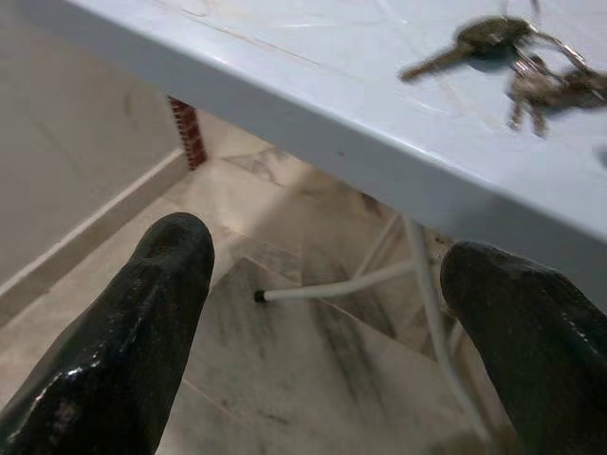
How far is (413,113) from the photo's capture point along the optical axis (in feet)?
0.62

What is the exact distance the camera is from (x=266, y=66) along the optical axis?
0.21m

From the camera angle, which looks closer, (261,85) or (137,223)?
(261,85)

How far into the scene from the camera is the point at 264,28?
240 mm

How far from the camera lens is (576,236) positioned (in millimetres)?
150

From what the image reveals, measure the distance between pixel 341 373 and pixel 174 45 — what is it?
77.2 centimetres

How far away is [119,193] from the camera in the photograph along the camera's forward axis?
3.220 ft

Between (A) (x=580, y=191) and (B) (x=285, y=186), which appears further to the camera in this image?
(B) (x=285, y=186)

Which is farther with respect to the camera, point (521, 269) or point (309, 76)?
point (309, 76)

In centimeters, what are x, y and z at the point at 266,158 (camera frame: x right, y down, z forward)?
(-12.2, -20.3, 117.3)

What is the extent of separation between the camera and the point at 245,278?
3.098ft

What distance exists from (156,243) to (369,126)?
4.98 inches

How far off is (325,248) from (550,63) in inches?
31.33

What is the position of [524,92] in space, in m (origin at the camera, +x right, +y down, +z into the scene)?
(0.113, -0.069, 0.199)

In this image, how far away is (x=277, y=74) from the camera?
20.8 centimetres

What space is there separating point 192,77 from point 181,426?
2.582 feet

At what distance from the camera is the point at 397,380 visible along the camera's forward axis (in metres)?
0.84
